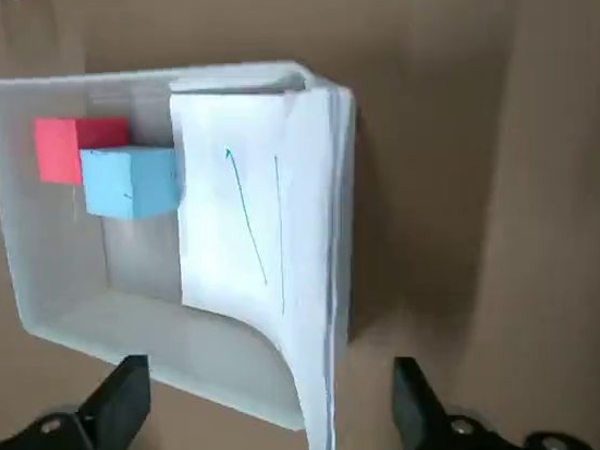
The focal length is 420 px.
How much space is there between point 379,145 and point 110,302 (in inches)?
13.63

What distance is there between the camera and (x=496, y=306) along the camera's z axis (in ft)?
1.023

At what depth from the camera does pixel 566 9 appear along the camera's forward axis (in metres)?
0.254

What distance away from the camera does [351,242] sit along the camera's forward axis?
347 millimetres

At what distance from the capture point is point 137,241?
0.464 m

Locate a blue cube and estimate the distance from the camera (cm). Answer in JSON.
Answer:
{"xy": [129, 180], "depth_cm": 36.4}

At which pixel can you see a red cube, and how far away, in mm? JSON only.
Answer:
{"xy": [80, 147], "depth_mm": 384}

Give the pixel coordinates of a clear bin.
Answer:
[56, 298]

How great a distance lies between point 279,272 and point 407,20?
0.228 meters

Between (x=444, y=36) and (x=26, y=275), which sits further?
(x=26, y=275)

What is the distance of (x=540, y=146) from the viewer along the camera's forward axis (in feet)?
0.906

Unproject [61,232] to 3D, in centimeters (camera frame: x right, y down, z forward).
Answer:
(-25.3, 0.8, 44.3)

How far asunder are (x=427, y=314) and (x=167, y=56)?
0.324 m

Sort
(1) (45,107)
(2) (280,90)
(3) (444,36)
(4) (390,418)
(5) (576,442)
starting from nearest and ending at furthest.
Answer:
(5) (576,442) < (3) (444,36) < (2) (280,90) < (4) (390,418) < (1) (45,107)

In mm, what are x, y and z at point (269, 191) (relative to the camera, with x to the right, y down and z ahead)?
(-27, -30, 372)

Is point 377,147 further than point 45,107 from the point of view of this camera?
No

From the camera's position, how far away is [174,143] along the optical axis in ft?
1.336

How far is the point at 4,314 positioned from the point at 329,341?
0.638 meters

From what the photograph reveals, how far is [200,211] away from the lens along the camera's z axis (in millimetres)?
412

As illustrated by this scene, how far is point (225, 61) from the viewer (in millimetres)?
363
